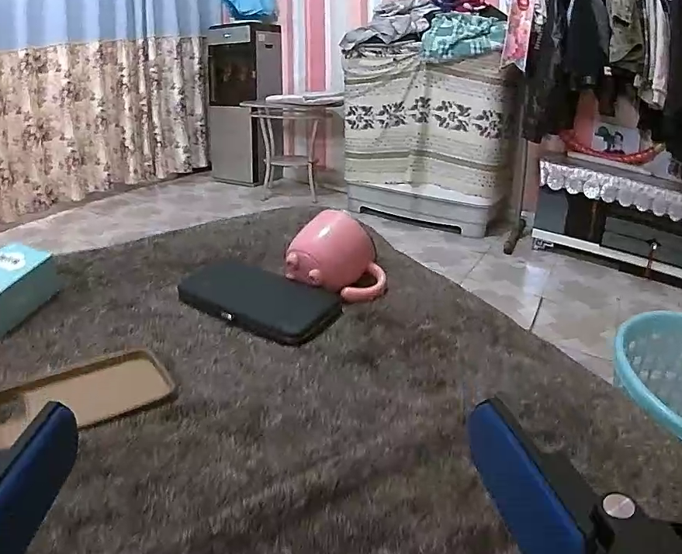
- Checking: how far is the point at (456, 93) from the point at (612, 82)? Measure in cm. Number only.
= 70.5
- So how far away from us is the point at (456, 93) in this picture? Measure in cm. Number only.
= 194.6
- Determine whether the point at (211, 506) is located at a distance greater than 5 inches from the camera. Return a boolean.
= true
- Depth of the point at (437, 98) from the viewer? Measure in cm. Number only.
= 199.7
